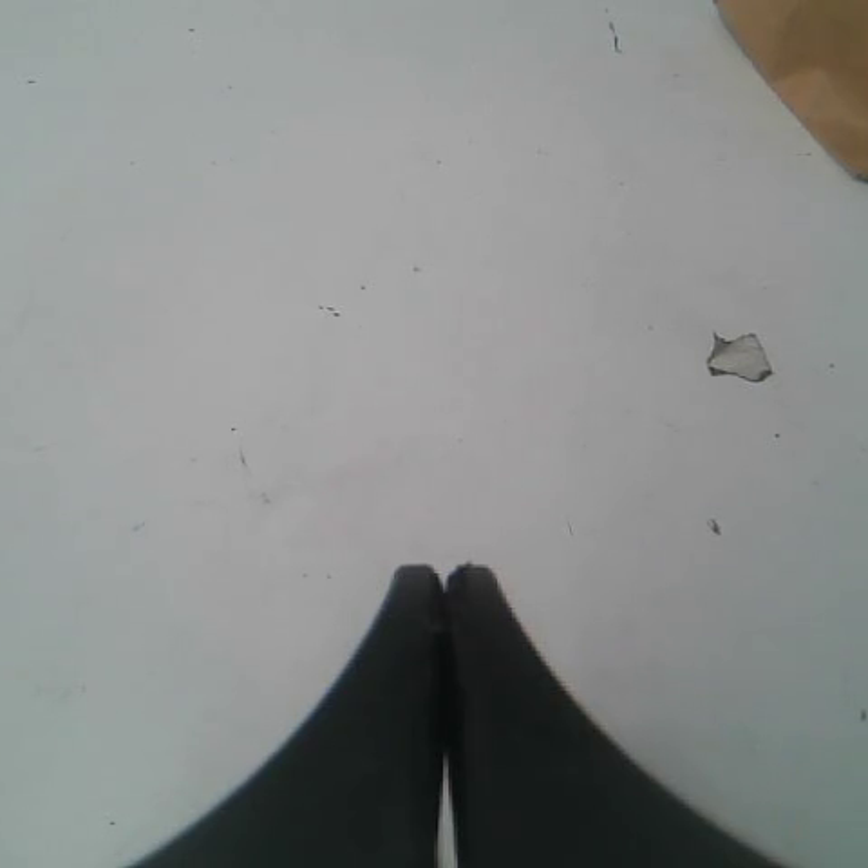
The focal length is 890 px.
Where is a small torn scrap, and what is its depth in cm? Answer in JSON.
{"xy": [742, 357], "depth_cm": 29.8}
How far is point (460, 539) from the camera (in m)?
0.251
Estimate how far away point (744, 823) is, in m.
0.202
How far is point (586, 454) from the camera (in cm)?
27.1
